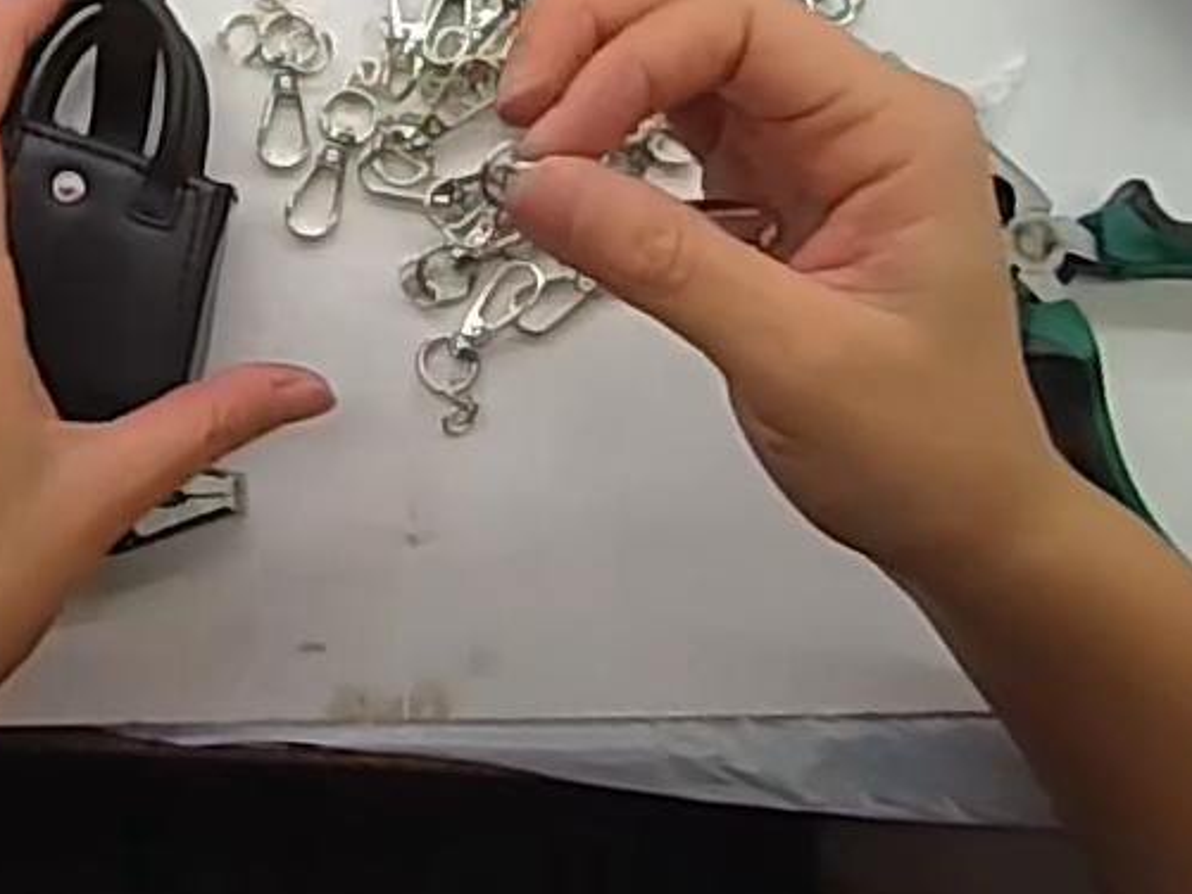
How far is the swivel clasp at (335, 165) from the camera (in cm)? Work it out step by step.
Edges: (358, 88), (302, 240)
Actual span ≈ 4.1 cm
Span in the image = sqrt((358 - 302)^2 + (240 - 88)^2) = 162 px
Focal length ≈ 1380 px
Depth = focal length * actual span / span in the image = 1380 * 4.1 / 162 = 34.9 cm
